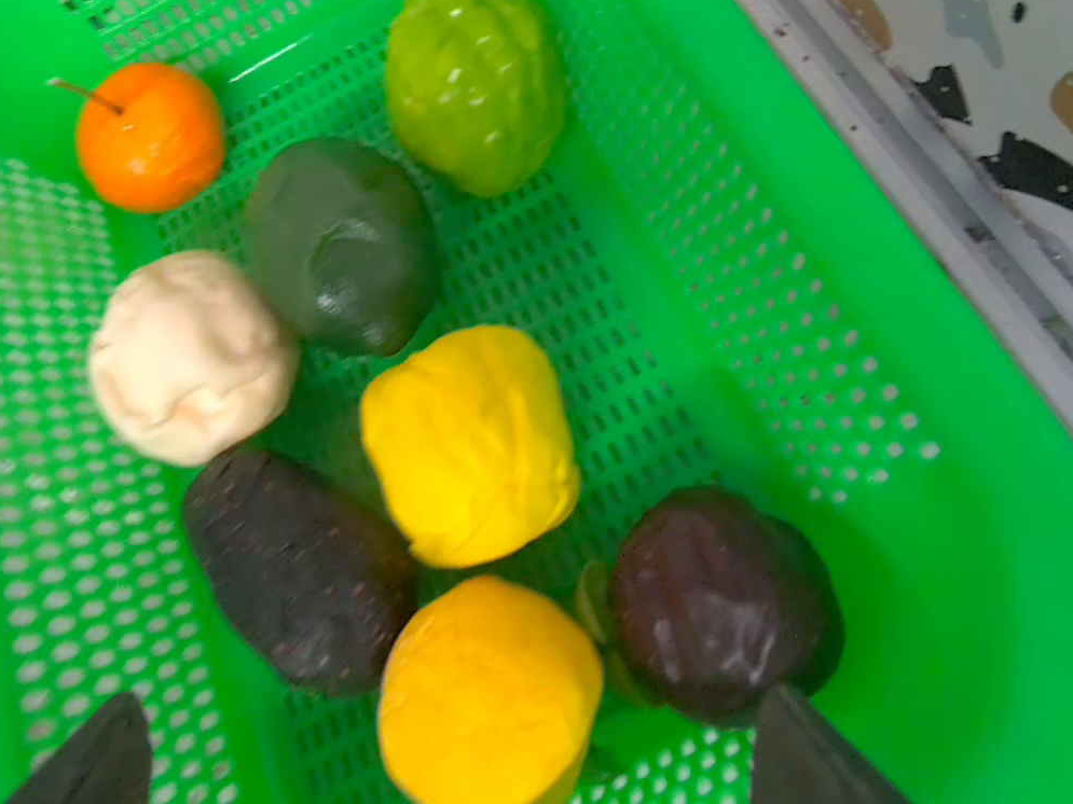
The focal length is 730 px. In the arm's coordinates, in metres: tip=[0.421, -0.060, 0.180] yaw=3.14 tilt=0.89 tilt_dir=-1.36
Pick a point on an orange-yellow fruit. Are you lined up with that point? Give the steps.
Orange-yellow fruit: at (486, 750)
Going straight down, the gripper lands at: (547, 679)
Offset right in the image ≈ -0.015 m
Offset up in the image ≈ -0.015 m
Image right, in the arm's axes = (cos(yaw), sin(yaw)) = (cos(3.14), sin(3.14)) = (-1.000, 0.002)
Image up, in the arm's axes = (-sin(yaw), cos(yaw)) = (-0.002, -1.000)
Move = offset right · image right + offset up · image up = -0.015 · (-1.000, 0.002) + (-0.015) · (-0.002, -1.000) = (0.015, 0.015) m
Target = tip + move = (0.421, -0.060) + (0.015, 0.015) = (0.436, -0.045) m
Length of the move = √(0.015² + 0.015²) = 0.021 m
Lined up (within 0.02 m)? 0.021 ≥ 0.02, so no
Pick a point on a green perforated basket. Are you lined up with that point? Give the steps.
Green perforated basket: at (947, 459)
Going straight down, the gripper lands at: (547, 679)
Offset right in the image ≈ 0.095 m
Offset up in the image ≈ 0.042 m
Image right, in the arm's axes = (cos(yaw), sin(yaw)) = (cos(3.14), sin(3.14)) = (-1.000, 0.002)
Image up, in the arm's axes = (-sin(yaw), cos(yaw)) = (-0.002, -1.000)
Move = offset right · image right + offset up · image up = 0.095 · (-1.000, 0.002) + 0.042 · (-0.002, -1.000) = (-0.095, -0.042) m
Target = tip + move = (0.421, -0.060) + (-0.095, -0.042) = (0.326, -0.102) m
Length of the move = √((-0.095)² + (-0.042)²) = 0.104 m
Lined up (within 0.02 m)? 0.104 ≥ 0.02, so no
